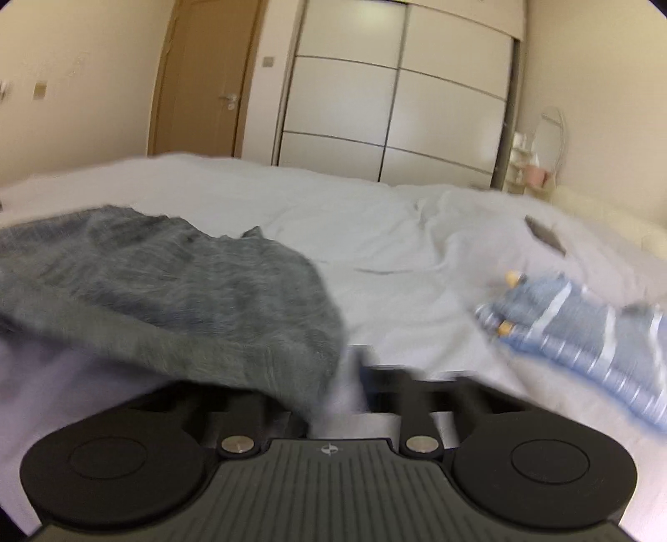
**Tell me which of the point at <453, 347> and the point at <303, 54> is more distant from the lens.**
The point at <303, 54> is the farther one.

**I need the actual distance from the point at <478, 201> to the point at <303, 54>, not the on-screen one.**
Best guess: 2.158 metres.

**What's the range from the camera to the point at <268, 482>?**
Somewhere near 0.049 metres.

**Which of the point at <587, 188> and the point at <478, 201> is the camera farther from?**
The point at <587, 188> is deeper.

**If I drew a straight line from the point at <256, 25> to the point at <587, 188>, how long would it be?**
Estimated: 2.628 metres.

